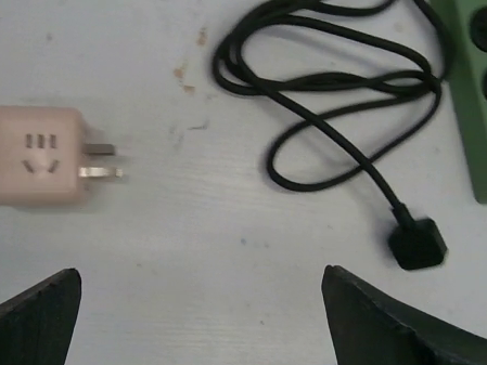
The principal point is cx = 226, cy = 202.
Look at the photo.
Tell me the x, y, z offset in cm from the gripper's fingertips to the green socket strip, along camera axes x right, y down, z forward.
(20.9, -12.8, 17.6)

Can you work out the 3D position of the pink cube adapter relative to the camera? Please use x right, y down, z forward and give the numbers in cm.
(-11.0, -2.6, 23.6)

